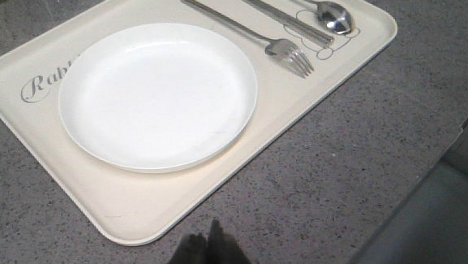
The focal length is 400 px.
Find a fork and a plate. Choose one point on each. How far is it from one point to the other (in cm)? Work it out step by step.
Fork: pixel (283, 49), depth ≈ 41.0 cm
Plate: pixel (156, 97), depth ≈ 38.8 cm
Offset across the image ≈ 13.8 cm
Depth offset = 41.0 - 38.8 = 2.2 cm
Straight-line distance = sqrt(offset across the image^2 + depth offset^2) = sqrt(13.8^2 + 2.2^2) = 14.0 cm
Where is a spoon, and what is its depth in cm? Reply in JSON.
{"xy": [333, 15], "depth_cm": 43.6}
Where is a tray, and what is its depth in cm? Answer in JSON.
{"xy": [133, 206], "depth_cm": 32.6}
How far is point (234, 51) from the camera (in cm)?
39.7
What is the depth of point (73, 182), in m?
0.339
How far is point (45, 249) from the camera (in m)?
0.311
